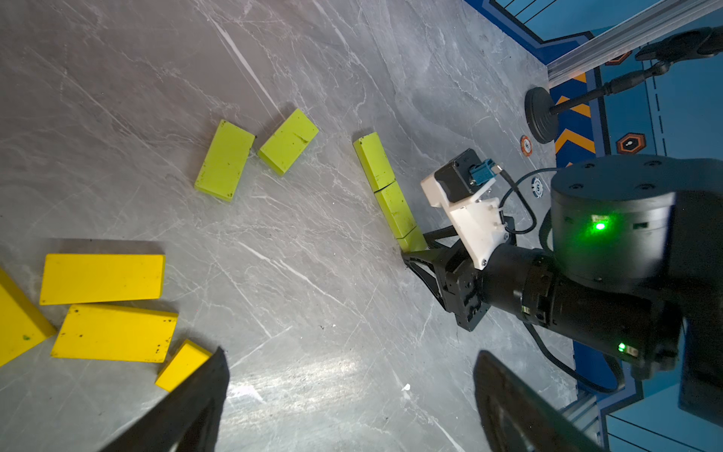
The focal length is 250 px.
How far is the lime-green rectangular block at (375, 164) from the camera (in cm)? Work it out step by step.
Physical size ≈ 6.0 cm
Edges: (364, 136), (385, 186)
Size in pixels = √((385 − 364)² + (186 − 136)²) = 54 px
Depth = focal length × physical size / size in pixels = 250 × 6.0 / 54 = 27.8 cm
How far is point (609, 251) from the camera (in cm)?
14.7
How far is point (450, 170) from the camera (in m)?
0.213
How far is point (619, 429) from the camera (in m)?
0.508
